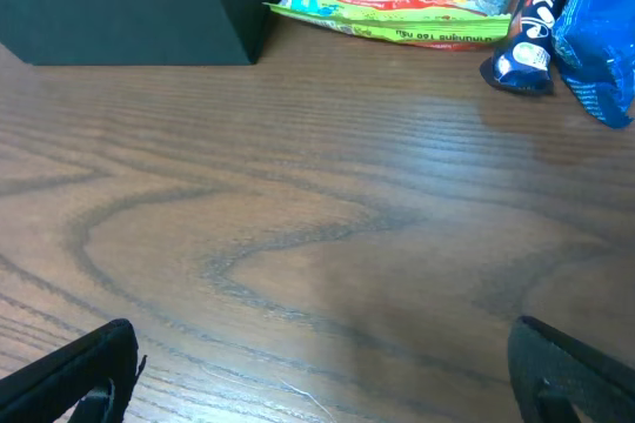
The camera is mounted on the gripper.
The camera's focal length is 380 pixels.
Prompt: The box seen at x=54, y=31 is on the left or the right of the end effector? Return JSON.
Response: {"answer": "left"}

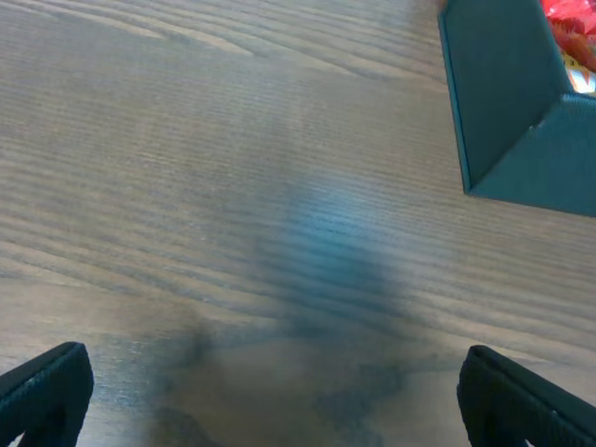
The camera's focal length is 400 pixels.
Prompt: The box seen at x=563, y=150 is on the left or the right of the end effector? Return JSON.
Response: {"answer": "right"}

